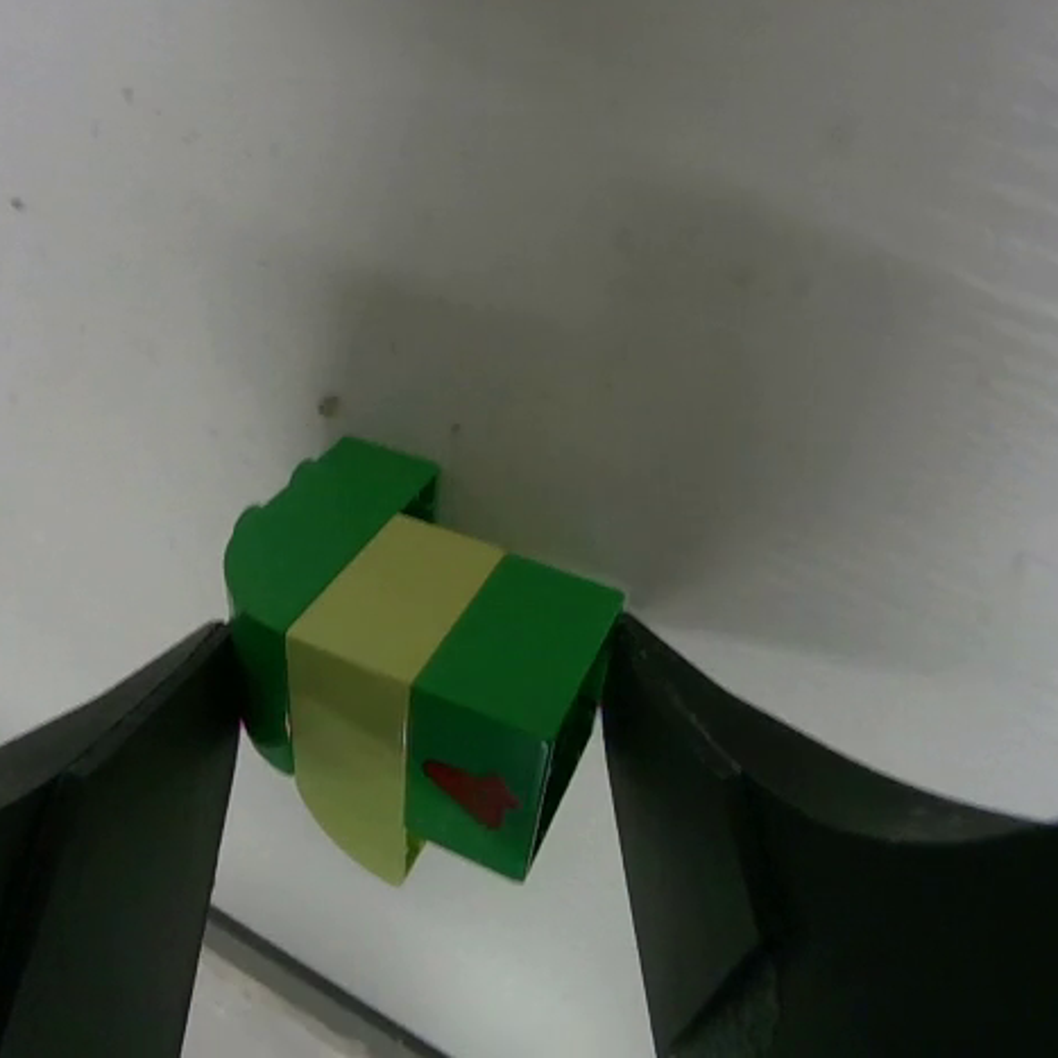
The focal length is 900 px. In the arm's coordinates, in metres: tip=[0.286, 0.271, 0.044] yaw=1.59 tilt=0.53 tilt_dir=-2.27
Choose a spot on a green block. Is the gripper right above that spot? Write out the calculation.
Green block: pixel (508, 689)
Spot straight below the gripper: (423, 636)
Error right in the picture ≈ 0.024 m
Error up in the picture ≈ 0.017 m (as if seen from straight overhead; perspective puts the point's pixel below the landing spot)
Picture right, in the arm's axes = (cos(yaw), sin(yaw)) = (cos(1.59), sin(1.59)) = (-0.019, 1.000)
Picture up, in the arm's axes = (-sin(yaw), cos(yaw)) = (-1.000, -0.019)
Move = error right × picture right + error up × picture up = 0.024 × (-0.019, 1.000) + 0.017 × (-1.000, -0.019) = (-0.017, 0.024) m
Target = tip + move = (0.286, 0.271) + (-0.017, 0.024) = (0.269, 0.295) m
Distance to move = √((-0.017)² + 0.024²) = 0.029 m
Lined up (within 0.02 m)? 0.029 ≥ 0.02, so no
